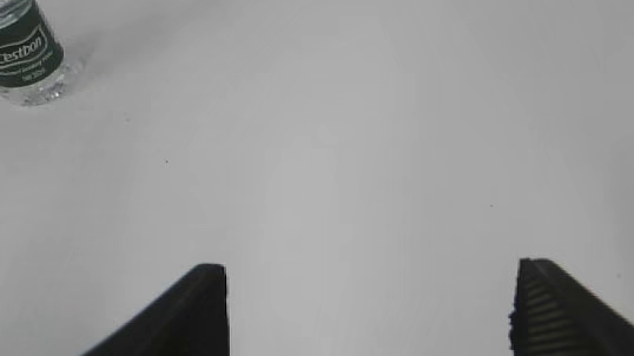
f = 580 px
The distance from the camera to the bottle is 446 millimeters.
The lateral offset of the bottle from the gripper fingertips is 250 millimeters left.
